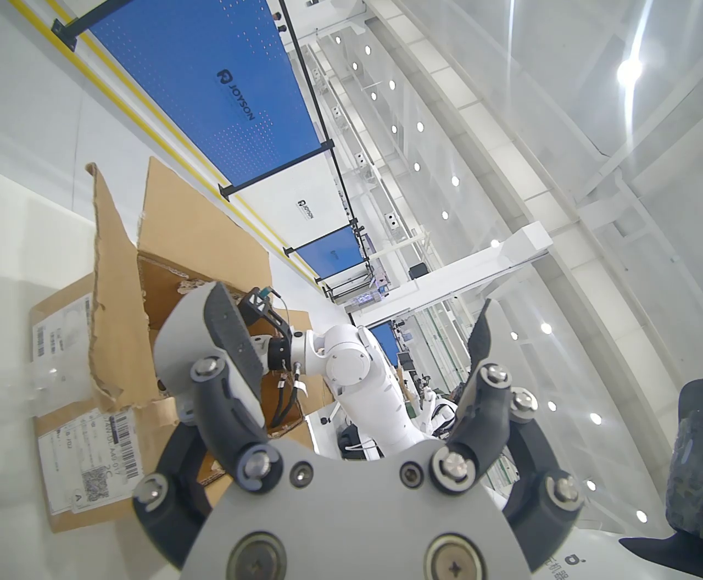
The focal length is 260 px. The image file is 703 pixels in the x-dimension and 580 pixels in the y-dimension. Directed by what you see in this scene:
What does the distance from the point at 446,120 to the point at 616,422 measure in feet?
26.896

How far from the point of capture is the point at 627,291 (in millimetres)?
4704

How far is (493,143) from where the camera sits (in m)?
5.810

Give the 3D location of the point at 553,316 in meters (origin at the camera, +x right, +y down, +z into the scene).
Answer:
(4.601, 0.616, 6.061)

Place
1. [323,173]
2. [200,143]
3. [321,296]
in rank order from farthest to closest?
[321,296]
[323,173]
[200,143]

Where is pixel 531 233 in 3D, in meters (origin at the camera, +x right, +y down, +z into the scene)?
(3.531, -1.164, 5.271)

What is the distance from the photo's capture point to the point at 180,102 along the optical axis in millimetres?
1697

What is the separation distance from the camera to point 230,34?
1451 mm

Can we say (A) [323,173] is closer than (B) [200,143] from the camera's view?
No

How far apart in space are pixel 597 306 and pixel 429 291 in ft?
10.546

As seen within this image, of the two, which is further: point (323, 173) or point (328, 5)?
point (328, 5)

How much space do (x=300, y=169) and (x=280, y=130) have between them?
1.516 feet

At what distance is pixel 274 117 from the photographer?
1999 millimetres

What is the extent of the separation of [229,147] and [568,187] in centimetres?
619.3

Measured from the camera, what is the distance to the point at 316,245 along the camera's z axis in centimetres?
385.0

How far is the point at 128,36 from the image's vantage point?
51.00 inches

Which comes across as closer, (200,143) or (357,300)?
(200,143)

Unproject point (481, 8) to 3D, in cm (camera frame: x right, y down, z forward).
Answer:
(259.6, -597.6, 503.3)

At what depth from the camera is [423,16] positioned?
6471 mm

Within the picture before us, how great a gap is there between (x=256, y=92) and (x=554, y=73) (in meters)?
5.701

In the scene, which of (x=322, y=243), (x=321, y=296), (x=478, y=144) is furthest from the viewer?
(x=478, y=144)

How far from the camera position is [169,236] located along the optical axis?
30.7cm

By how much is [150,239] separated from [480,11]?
8.121 metres
